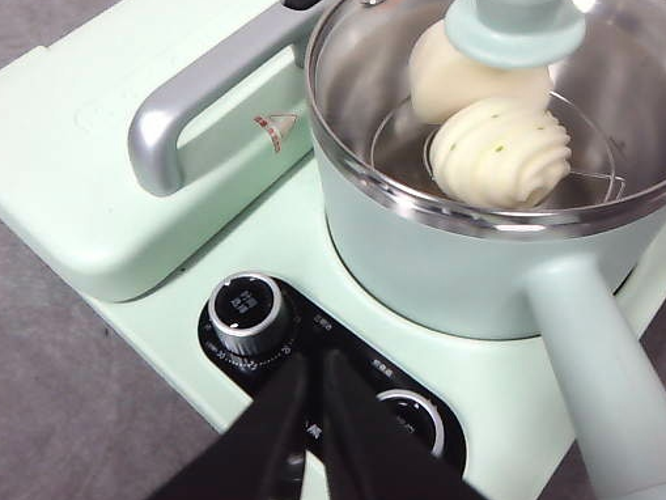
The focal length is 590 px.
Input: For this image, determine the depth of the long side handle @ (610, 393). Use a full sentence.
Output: The estimated depth of the long side handle @ (610, 393) from the camera is 183 millimetres.
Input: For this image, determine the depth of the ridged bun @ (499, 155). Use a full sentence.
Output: The estimated depth of the ridged bun @ (499, 155) from the camera is 240 millimetres.
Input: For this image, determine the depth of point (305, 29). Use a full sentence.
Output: The estimated depth of point (305, 29) from the camera is 290 millimetres.
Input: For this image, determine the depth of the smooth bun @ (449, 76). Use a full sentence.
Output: The estimated depth of the smooth bun @ (449, 76) from the camera is 268 millimetres.
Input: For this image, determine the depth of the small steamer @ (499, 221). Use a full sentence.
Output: The estimated depth of the small steamer @ (499, 221) from the camera is 195 millimetres.
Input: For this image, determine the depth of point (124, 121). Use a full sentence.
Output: The estimated depth of point (124, 121) from the camera is 307 millimetres.
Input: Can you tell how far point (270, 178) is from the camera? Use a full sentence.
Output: The estimated depth of point (270, 178) from the camera is 311 millimetres.
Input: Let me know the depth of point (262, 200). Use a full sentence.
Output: Point (262, 200) lies at roughly 314 millimetres from the camera.
